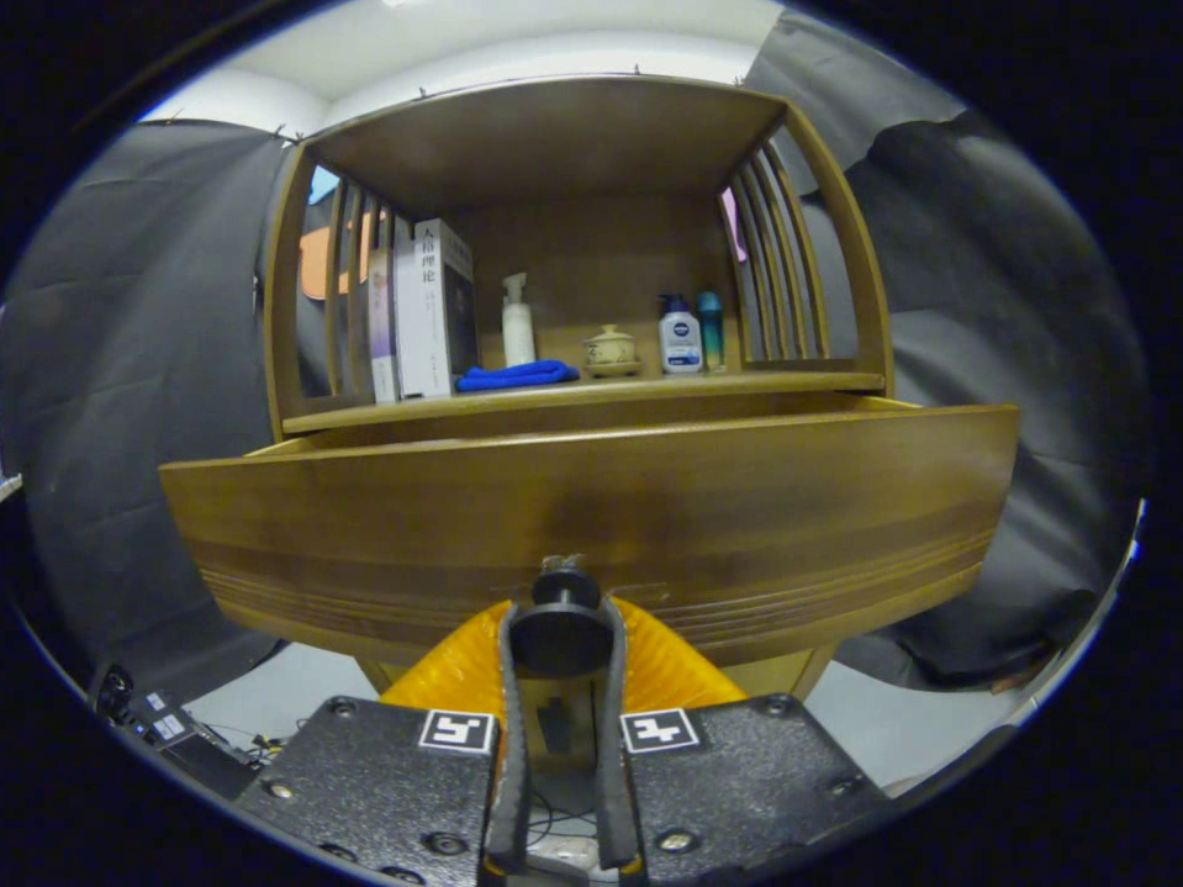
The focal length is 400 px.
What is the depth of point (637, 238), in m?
0.540
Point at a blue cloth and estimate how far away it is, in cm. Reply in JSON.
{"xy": [549, 370], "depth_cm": 45.5}
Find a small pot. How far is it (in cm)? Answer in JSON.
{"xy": [610, 348], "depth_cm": 50.7}
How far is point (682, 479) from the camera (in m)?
0.138
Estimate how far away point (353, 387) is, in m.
0.417
